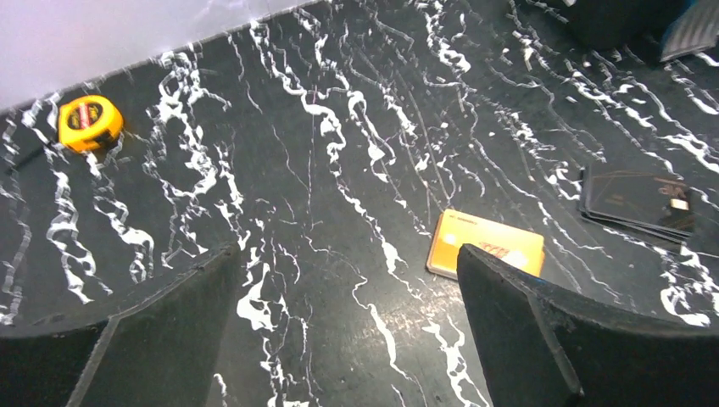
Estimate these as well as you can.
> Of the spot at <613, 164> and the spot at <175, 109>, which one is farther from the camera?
the spot at <175, 109>
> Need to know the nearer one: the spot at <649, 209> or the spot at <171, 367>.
the spot at <171, 367>
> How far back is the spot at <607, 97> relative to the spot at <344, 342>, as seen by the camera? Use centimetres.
9.7 centimetres
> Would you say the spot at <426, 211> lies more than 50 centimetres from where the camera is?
no
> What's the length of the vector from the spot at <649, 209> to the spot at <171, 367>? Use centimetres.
38.5 centimetres
